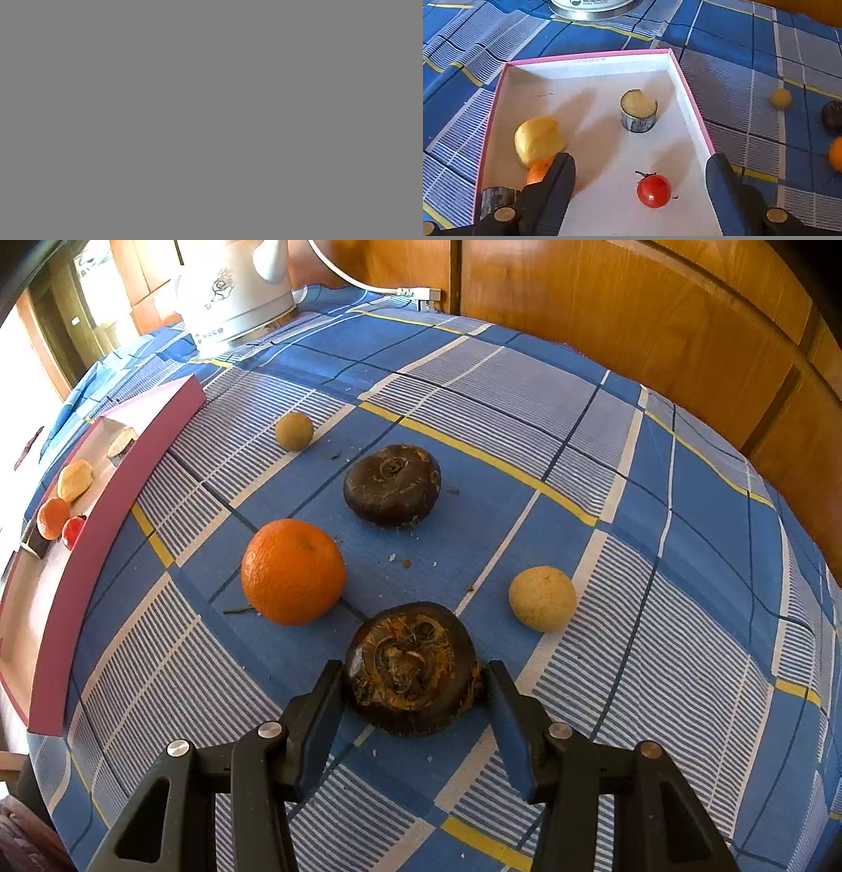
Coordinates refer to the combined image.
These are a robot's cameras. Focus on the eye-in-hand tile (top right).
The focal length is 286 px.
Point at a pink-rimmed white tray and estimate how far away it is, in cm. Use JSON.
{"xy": [595, 64], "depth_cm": 30.8}
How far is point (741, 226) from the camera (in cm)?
7.2
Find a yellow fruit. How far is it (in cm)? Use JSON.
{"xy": [538, 140], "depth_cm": 22.3}
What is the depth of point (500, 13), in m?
0.41
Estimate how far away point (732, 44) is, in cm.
38.1
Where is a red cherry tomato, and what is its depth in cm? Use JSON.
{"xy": [653, 190], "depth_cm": 19.9}
